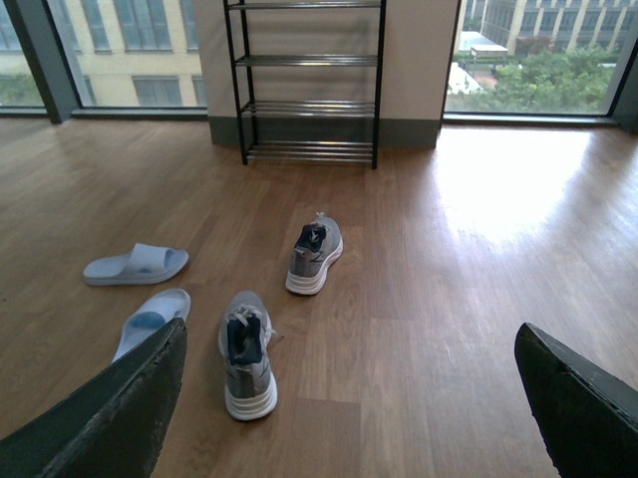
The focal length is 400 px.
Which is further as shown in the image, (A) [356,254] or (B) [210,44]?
(B) [210,44]

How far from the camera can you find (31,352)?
2.454 ft

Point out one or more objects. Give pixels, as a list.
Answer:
- pale wall [419, 61]

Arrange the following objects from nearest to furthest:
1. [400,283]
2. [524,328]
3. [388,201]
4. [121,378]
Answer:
[121,378], [524,328], [400,283], [388,201]

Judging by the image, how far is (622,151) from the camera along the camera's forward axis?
1.581 meters

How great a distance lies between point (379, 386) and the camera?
68.1cm

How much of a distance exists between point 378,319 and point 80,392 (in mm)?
769

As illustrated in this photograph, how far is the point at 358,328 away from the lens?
0.792 meters

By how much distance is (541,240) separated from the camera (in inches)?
41.51

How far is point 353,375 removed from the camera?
69.9cm

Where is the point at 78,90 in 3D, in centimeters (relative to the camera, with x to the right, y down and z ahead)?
(-127.4, -81.4, 207.9)

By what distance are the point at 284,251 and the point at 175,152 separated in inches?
34.58

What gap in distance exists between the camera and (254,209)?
1209mm

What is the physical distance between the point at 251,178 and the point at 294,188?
17.8 cm

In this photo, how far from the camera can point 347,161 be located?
153.9cm

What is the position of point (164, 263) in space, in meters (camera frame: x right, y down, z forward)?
(-0.356, 0.045, 0.915)

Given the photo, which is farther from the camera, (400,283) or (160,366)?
(400,283)

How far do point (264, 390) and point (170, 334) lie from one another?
0.574 meters
